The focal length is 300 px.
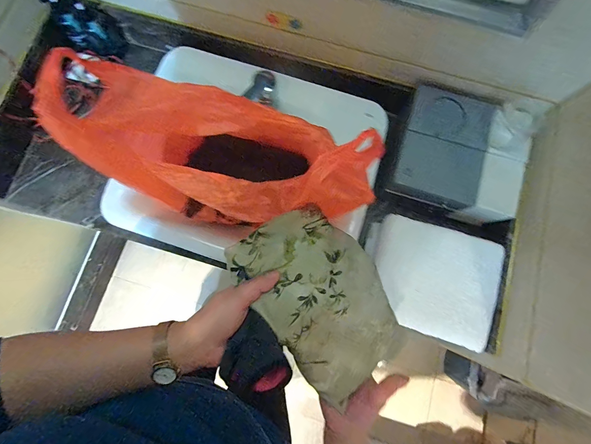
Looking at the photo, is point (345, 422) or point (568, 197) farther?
point (568, 197)

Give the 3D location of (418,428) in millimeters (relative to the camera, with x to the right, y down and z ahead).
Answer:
(525, 882, 1328)

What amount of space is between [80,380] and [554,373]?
0.685 metres

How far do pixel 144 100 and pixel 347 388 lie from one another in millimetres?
511

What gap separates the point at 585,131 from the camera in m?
0.539

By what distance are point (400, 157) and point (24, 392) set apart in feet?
2.259

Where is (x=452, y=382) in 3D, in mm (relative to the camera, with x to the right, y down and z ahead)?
(677, 691, 1341)

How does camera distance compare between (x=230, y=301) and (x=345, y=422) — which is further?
(x=345, y=422)

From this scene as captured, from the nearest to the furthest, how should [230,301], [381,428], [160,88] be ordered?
[230,301] < [160,88] < [381,428]

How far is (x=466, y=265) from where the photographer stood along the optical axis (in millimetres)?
603

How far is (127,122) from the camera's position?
1.481 feet

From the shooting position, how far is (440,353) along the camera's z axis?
136.2cm

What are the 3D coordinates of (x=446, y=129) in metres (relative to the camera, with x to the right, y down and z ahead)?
(0.324, -0.198, 0.646)

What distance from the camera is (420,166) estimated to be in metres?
0.655

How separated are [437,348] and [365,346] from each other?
1.151 metres

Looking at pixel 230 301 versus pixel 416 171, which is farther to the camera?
pixel 416 171

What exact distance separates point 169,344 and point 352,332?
222 mm

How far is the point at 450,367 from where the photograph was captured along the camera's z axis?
1.355 meters

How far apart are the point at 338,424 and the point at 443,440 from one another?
1.246 meters

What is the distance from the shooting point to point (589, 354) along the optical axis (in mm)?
478

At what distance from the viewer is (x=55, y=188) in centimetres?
74.2

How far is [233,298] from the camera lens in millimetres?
338

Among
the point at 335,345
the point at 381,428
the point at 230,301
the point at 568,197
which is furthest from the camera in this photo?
the point at 381,428
